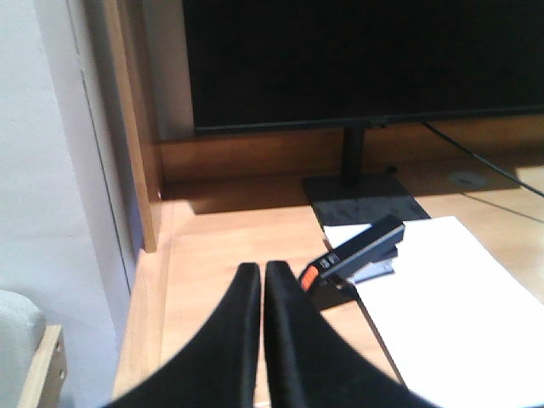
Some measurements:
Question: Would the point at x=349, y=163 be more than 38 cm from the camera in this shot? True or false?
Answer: true

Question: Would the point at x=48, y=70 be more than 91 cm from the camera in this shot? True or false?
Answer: false

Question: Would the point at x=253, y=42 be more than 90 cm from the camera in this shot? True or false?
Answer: false

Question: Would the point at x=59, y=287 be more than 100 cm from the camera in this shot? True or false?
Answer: false

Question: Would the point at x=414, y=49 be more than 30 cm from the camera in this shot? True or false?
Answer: true

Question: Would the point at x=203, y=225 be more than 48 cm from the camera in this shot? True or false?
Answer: true

